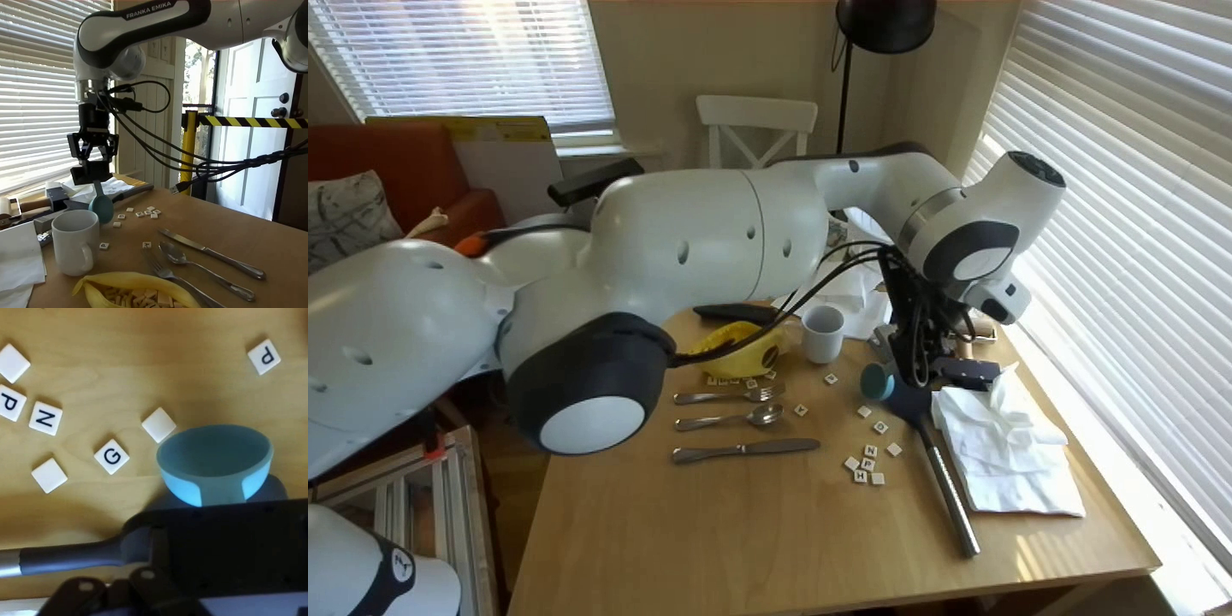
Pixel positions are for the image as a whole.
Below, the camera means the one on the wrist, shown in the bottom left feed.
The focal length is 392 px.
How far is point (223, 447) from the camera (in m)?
0.221
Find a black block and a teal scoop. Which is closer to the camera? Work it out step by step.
Black block: at (241, 543), depth ≈ 14.5 cm
Teal scoop: at (214, 463), depth ≈ 21.0 cm
Comparison: 14.5 < 21.0
Closer to the camera: black block
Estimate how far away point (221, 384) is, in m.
0.282
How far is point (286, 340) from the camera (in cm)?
28.3
